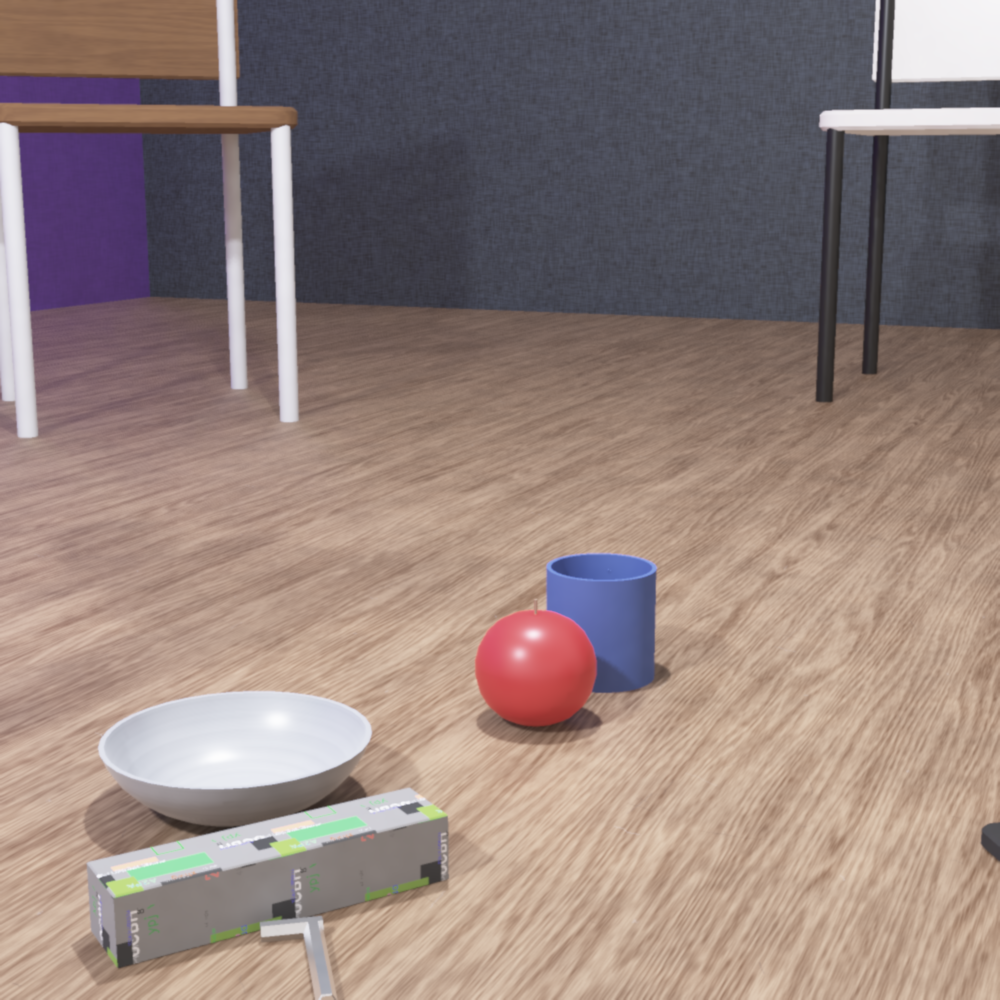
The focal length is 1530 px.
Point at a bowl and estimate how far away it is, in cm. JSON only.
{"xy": [235, 755], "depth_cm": 96.6}
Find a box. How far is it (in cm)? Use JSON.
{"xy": [264, 874], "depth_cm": 75.7}
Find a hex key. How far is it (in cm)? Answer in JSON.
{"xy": [313, 949], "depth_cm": 72.7}
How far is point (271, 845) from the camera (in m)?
0.771
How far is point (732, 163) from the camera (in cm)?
380.0
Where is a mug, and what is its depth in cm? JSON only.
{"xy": [609, 613], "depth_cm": 109.5}
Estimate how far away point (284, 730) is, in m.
0.975
